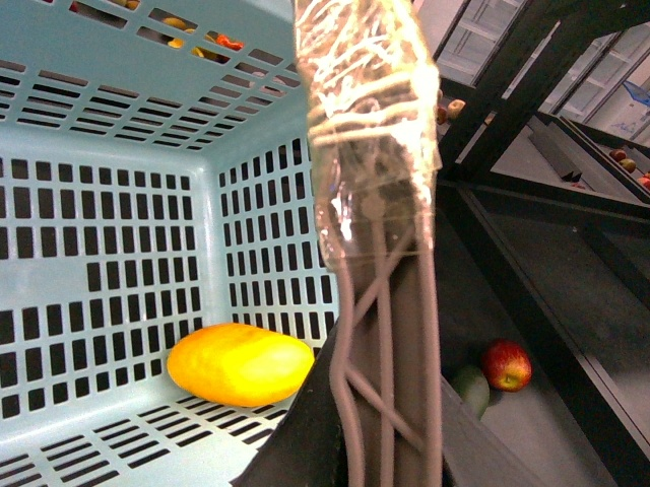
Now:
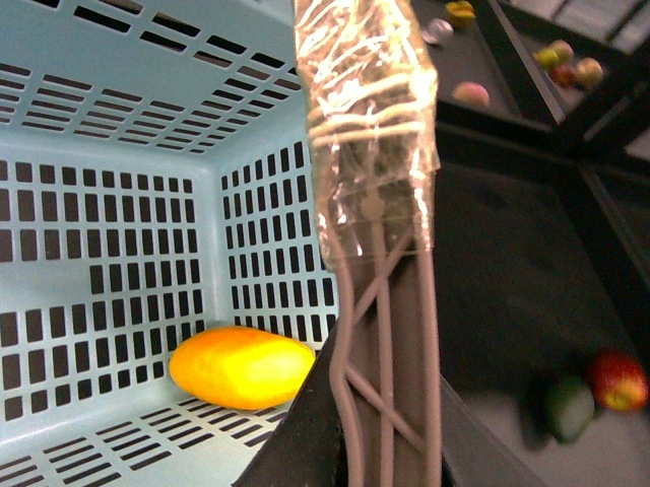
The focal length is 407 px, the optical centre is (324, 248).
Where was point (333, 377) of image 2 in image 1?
on the gripper
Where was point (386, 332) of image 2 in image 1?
on the gripper
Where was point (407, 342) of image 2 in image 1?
on the gripper
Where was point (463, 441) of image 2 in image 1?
on the gripper
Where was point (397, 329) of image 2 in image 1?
on the gripper
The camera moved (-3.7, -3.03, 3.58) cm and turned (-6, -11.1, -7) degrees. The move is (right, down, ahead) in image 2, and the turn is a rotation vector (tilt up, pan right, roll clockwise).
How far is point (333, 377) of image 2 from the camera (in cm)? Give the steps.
In image 1: it moves with the camera, so can't triangulate
Estimated depth ≈ 6.4 cm
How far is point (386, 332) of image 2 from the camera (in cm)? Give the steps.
In image 1: it moves with the camera, so can't triangulate
Estimated depth ≈ 6.7 cm
